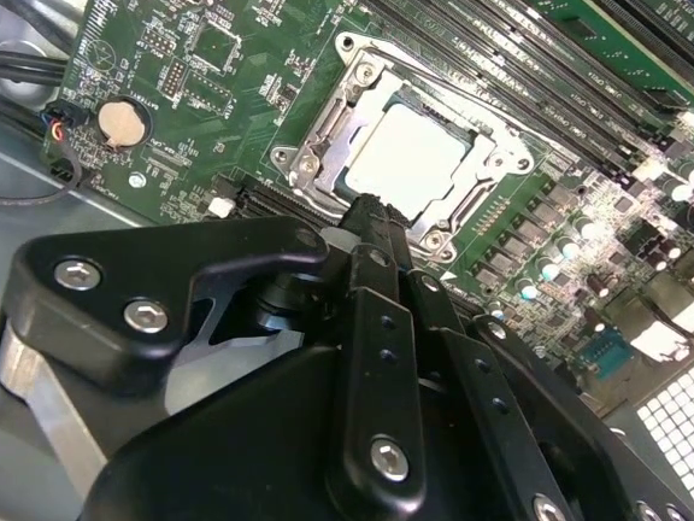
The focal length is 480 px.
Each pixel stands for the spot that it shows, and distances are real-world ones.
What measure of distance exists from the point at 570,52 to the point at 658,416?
172mm

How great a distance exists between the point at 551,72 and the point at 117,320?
7.52 inches

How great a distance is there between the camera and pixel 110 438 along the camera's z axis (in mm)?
62

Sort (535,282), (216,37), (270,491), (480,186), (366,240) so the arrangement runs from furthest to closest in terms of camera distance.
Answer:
(535,282) > (480,186) > (216,37) > (366,240) > (270,491)

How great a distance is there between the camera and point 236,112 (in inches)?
8.12

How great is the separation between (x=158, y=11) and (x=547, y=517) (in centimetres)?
20.8

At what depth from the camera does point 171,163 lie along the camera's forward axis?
21.8 centimetres

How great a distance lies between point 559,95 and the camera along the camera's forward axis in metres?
0.20

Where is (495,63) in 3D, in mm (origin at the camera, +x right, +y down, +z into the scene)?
(60, -80, 192)

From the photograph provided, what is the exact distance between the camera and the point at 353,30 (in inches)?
7.44

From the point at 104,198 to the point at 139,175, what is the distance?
0.02m

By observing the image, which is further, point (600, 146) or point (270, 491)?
point (600, 146)

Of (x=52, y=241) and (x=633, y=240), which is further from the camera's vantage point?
(x=633, y=240)

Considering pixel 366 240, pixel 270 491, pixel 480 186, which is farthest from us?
pixel 480 186

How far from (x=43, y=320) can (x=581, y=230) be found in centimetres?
21.9

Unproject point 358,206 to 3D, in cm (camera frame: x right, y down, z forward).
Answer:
(0.4, -1.7, 15.3)

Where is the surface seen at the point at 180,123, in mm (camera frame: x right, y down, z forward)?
(-74, -61, 209)

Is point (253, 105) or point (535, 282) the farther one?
point (535, 282)

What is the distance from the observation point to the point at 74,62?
0.20 meters

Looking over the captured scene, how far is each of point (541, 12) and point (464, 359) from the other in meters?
0.15

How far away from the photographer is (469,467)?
2.98 inches

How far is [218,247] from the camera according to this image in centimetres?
9.2

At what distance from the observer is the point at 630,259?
23.9cm
